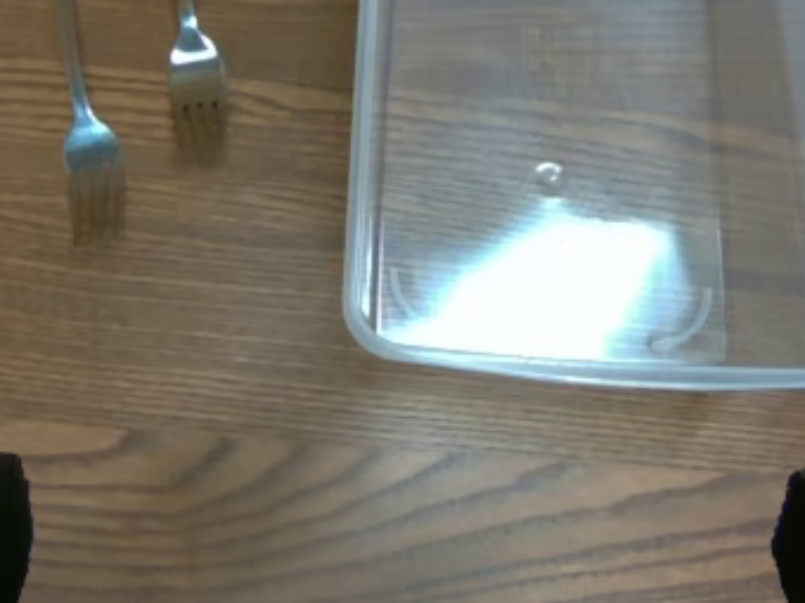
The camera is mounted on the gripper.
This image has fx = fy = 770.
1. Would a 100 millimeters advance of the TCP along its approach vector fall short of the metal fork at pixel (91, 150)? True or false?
true
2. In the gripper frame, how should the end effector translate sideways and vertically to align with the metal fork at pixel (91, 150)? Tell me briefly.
Go 14.1 centimeters to the left and 5.0 centimeters down.
